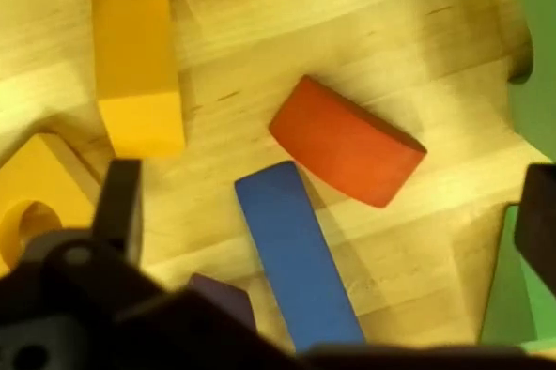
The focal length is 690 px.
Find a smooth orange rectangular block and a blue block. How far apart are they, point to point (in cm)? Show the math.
Smooth orange rectangular block: pixel (132, 11), depth ≈ 32.3 cm
Blue block: pixel (274, 202), depth ≈ 37.4 cm
Offset across the image ≈ 12.0 cm
Depth offset = 37.4 − 32.3 = 5.1 cm
Distance = √(offset across the image² + depth offset²) = √(12.0² + 5.1²) = 13.0 cm
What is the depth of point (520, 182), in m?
0.395
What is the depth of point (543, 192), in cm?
14.9
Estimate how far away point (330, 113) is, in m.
0.340
